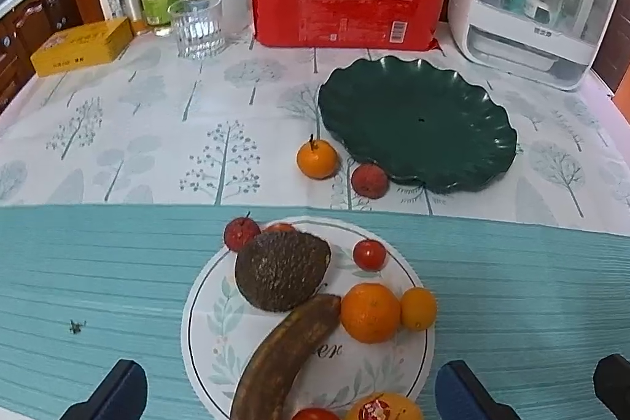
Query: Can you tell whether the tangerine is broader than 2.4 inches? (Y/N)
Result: N
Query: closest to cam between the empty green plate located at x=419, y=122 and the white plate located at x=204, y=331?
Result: the white plate
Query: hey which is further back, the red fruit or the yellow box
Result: That's the yellow box.
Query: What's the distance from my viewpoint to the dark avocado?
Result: I'd say 10.4 inches.
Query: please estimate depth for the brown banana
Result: Maybe 9.7 inches.
